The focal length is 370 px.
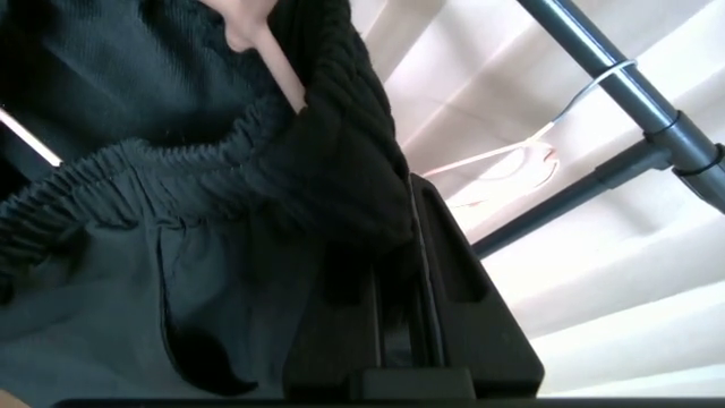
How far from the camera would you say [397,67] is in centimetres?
56.3

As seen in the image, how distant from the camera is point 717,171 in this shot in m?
0.255

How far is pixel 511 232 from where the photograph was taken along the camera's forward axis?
1.186 feet

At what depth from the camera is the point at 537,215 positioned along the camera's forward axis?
34.1cm

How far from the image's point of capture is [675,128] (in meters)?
0.254
